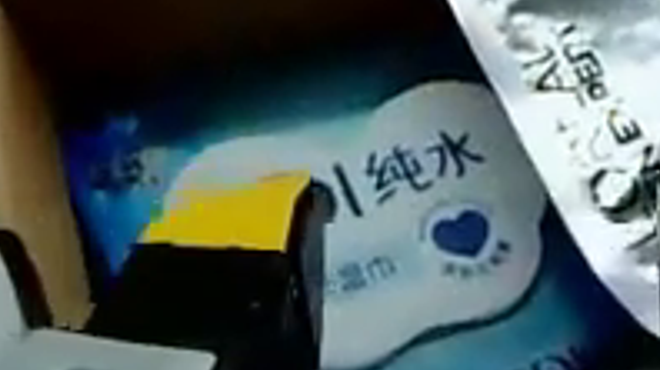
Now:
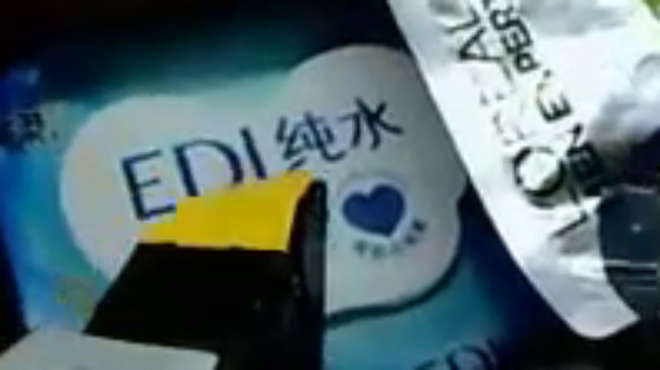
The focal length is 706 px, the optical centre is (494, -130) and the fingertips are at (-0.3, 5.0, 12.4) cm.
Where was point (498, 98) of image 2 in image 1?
[573, 125]
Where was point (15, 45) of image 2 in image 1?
[112, 96]
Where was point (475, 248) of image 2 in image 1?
[556, 264]
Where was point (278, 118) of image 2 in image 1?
[367, 153]
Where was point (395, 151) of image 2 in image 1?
[479, 178]
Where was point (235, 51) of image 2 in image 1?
[323, 93]
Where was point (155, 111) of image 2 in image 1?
[250, 152]
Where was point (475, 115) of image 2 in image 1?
[553, 141]
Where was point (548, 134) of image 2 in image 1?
[622, 155]
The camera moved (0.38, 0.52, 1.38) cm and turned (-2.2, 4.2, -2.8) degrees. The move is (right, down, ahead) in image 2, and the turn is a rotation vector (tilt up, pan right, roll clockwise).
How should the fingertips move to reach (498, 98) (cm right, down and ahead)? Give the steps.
Match in image 1: (573, 125)
Lens distortion: too large to triangulate
Estimated depth ≈ 15.9 cm
Right of the camera ≈ 0.1 cm
Down from the camera ≈ 5.3 cm
Offset = (right, down, depth) - fingertips = (0.1, 5.3, 15.9) - (-0.3, 5.0, 12.4) = (0.4, 0.3, 3.5) cm
Between the fingers? no
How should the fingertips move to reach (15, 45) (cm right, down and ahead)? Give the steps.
Match in image 1: (112, 96)
Lens distortion: too large to triangulate
Estimated depth ≈ 14.9 cm
Right of the camera ≈ -12.5 cm
Down from the camera ≈ 4.6 cm
Offset = (right, down, depth) - fingertips = (-12.5, 4.6, 14.9) - (-0.3, 5.0, 12.4) = (-12.2, -0.4, 2.5) cm
Between the fingers? no
